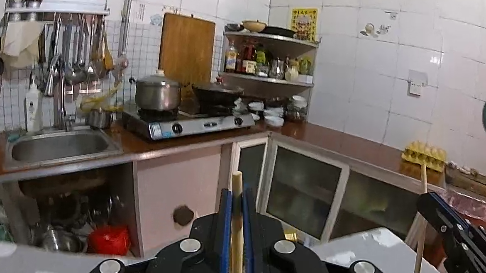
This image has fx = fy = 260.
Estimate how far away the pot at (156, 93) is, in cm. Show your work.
Physical size ≈ 22.9 cm
Edge pixels: (135, 90), (180, 90)
Size in pixels = 180 - 135 = 45 px
Distance = focal length · physical size / size in pixels = 260 · 22.9 / 45 = 132.3 cm
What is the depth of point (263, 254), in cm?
7.8
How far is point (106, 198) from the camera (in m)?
1.261
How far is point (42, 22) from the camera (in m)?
0.881
